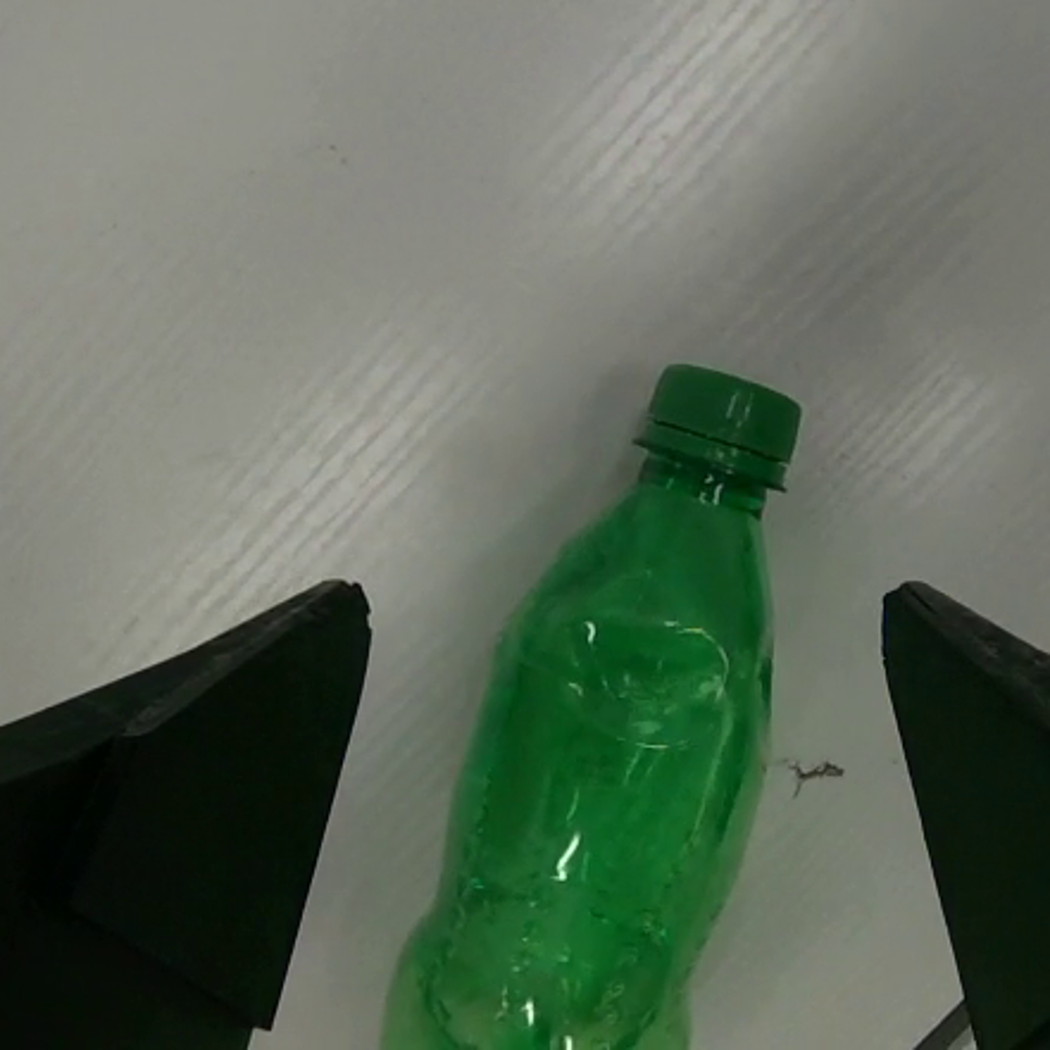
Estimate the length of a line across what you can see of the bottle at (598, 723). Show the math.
True span ~ 5.7 cm
Edges: (488, 692), (762, 771)
Apparent span = sqrt((762 - 488)**2 + (771 - 692)**2) = 285 px
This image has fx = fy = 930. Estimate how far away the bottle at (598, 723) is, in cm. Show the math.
Depth = focal length * true span / apparent span = 930 * 5.7 / 285 = 18.6 cm
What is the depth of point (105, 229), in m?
0.20
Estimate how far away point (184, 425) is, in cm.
20.5
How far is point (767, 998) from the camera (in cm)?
23.1
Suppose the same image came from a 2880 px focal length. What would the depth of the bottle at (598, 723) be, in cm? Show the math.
Depth = focal length * true span / apparent span = 2880 * 5.7 / 285 = 57.6 cm
